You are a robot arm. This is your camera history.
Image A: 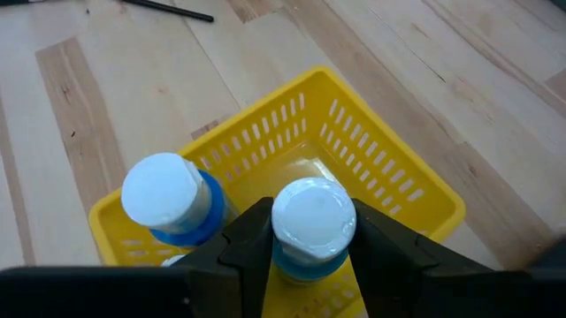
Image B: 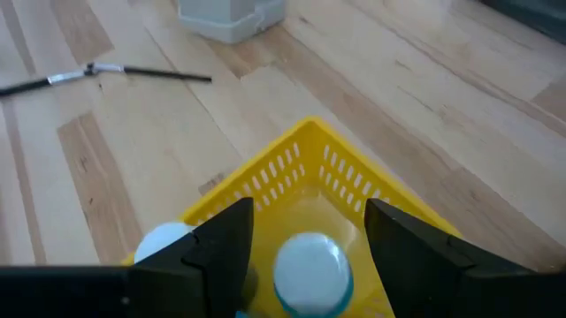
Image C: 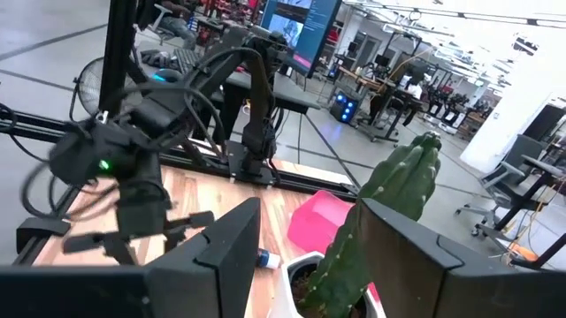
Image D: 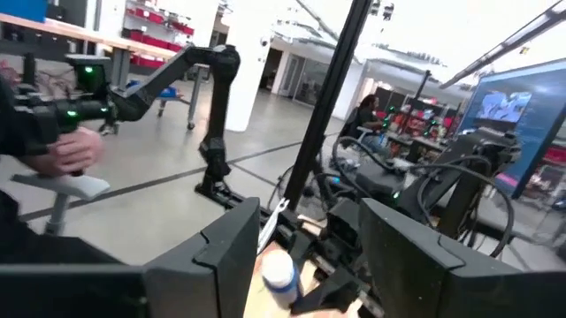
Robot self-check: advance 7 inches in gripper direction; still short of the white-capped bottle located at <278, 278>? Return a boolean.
false

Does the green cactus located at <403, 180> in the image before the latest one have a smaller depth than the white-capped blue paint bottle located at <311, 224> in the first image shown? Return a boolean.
false

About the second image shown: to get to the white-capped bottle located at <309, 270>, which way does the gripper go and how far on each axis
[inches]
0.1 inches left, 0.6 inches down, 0.6 inches back

